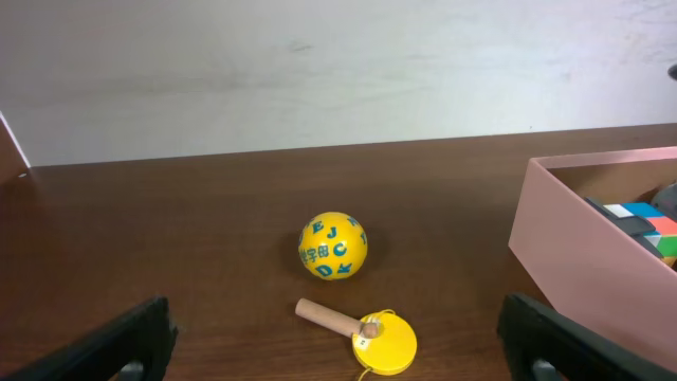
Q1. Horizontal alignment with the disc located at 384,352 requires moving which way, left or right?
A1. right

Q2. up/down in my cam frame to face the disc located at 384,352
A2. down

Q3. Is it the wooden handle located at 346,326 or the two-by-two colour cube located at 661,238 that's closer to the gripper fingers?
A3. the wooden handle

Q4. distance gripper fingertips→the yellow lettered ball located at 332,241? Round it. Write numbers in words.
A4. twenty-one centimetres

